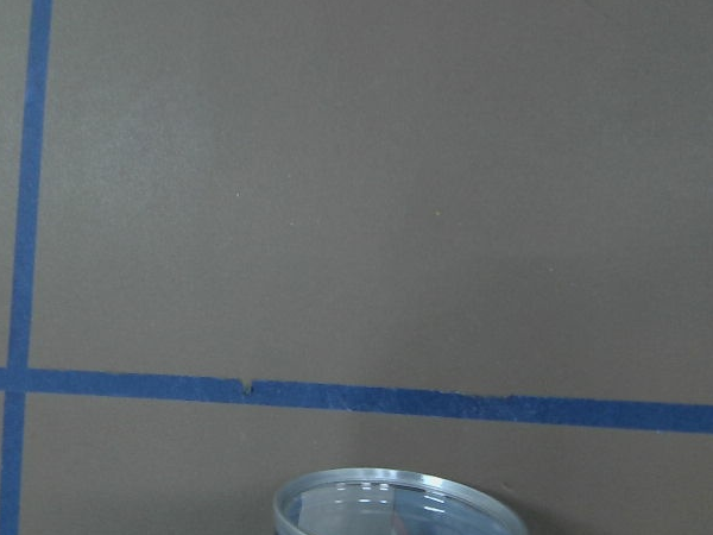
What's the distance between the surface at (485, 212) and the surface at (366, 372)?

Approx. 79 millimeters.

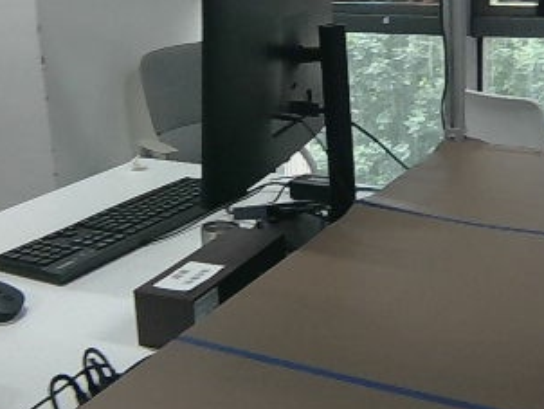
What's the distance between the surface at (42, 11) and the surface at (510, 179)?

Approx. 1498 millimeters.

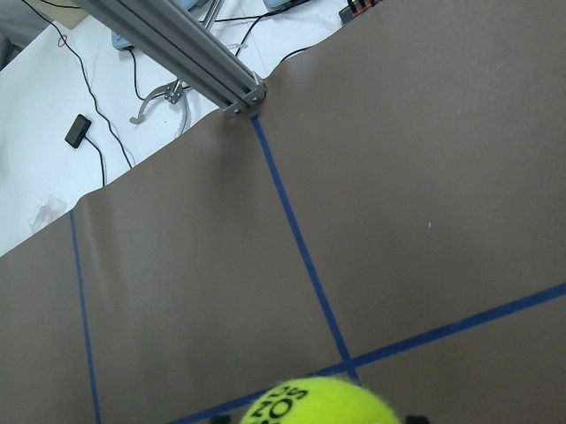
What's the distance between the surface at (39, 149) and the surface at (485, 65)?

Approx. 988 millimeters.

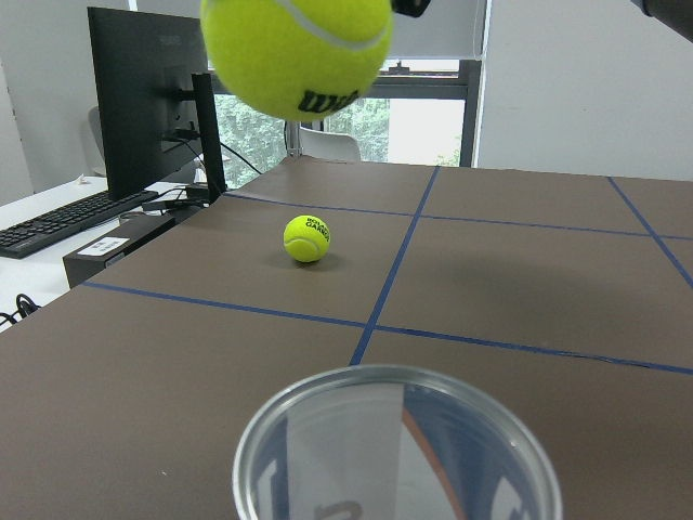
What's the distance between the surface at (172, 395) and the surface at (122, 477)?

Approx. 96 millimeters.

